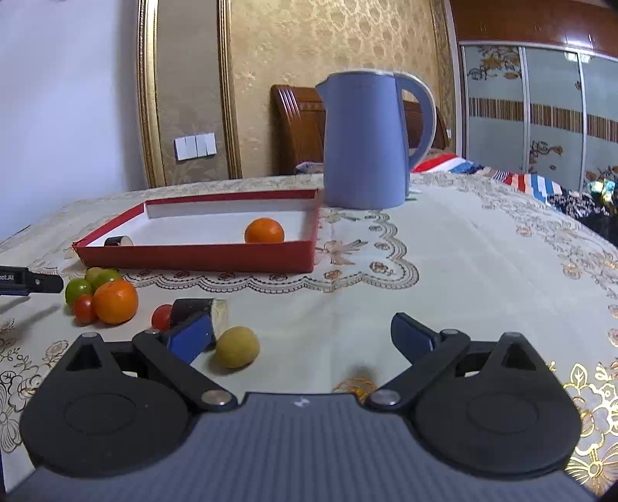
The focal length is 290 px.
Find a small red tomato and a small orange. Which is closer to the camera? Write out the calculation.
Small red tomato: at (84, 309), depth ≈ 20.5 cm
Small orange: at (265, 231), depth ≈ 30.4 cm
Depths: 20.5 < 30.4
Closer: small red tomato
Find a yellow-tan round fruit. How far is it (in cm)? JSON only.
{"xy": [236, 346], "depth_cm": 16.4}
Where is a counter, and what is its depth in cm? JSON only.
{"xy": [444, 278], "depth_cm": 25.0}
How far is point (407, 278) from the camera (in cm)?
25.6
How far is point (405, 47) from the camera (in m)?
1.829
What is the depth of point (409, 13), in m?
1.766
